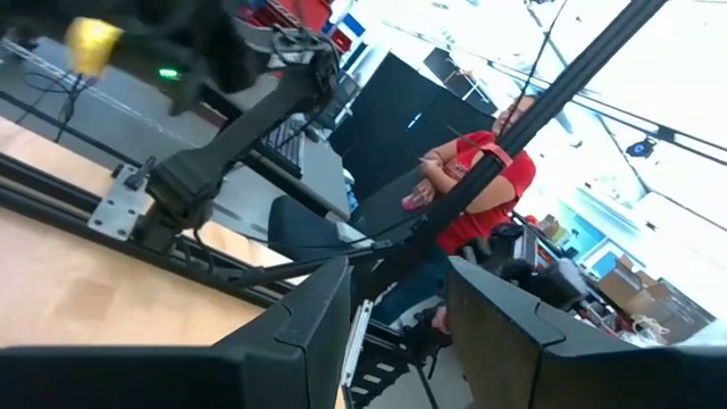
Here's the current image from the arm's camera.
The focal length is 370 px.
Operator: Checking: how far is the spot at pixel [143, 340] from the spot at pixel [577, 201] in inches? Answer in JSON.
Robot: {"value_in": 175.0}
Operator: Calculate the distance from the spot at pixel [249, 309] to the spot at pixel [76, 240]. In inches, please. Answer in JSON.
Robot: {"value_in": 10.3}
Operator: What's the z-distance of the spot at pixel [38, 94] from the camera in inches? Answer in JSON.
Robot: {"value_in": 75.4}
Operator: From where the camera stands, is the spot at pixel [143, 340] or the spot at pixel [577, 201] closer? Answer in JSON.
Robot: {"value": "spot at pixel [143, 340]"}
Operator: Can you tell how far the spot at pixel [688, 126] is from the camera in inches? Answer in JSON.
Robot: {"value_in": 121.1}
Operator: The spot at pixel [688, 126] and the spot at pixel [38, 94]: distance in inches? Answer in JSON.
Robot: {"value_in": 181.2}
